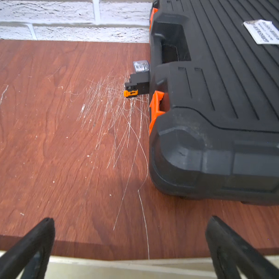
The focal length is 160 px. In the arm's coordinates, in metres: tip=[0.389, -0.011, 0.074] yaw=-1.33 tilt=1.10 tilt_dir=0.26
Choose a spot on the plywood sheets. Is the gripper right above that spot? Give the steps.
Plywood sheets: at (84, 268)
Where the gripper would land: (133, 238)
Offset right in the image ≈ -0.042 m
Offset up in the image ≈ -0.022 m
Image right, in the arm's axes = (cos(yaw), sin(yaw)) = (cos(-1.33), sin(-1.33)) = (0.238, -0.971)
Image up, in the arm's axes = (-sin(yaw), cos(yaw)) = (0.971, 0.238)
Move = offset right × image right + offset up × image up = -0.042 × (0.238, -0.971) + (-0.022) × (0.971, 0.238) = (-0.031, 0.036) m
Target = tip + move = (0.389, -0.011) + (-0.031, 0.036) = (0.358, 0.025) m
Length of the move = √((-0.031)² + 0.036²) = 0.048 m
Lined up (within 0.02 m)? 0.048 ≥ 0.02, so no
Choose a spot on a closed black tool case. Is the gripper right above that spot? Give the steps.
Closed black tool case: at (254, 96)
Where the gripper would land: (133, 238)
Offset right in the image ≈ 0.106 m
Offset up in the image ≈ 0.093 m
Image right, in the arm's axes = (cos(yaw), sin(yaw)) = (cos(-1.33), sin(-1.33)) = (0.238, -0.971)
Image up, in the arm's axes = (-sin(yaw), cos(yaw)) = (0.971, 0.238)
Move = offset right × image right + offset up × image up = 0.106 × (0.238, -0.971) + 0.093 × (0.971, 0.238) = (0.116, -0.081) m
Target = tip + move = (0.389, -0.011) + (0.116, -0.081) = (0.505, -0.092) m
Length of the move = √(0.116² + (-0.081)²) = 0.141 m
Lined up (within 0.02 m)? 0.141 ≥ 0.02, so no
